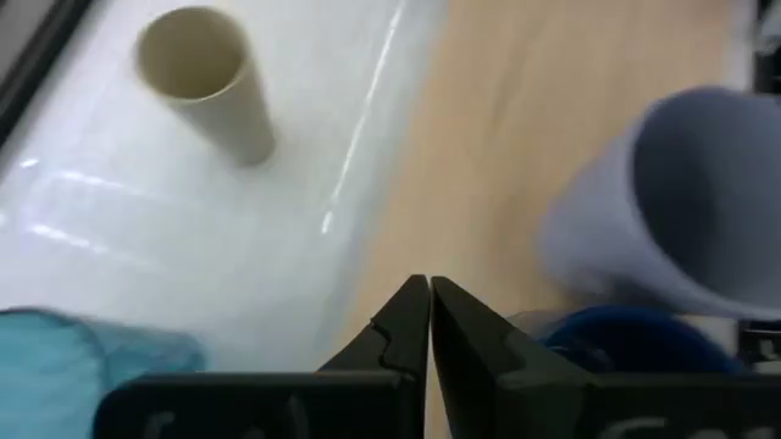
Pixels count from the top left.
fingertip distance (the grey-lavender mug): 18.2 cm
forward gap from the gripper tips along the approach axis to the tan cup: 22.8 cm
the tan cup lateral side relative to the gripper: Left
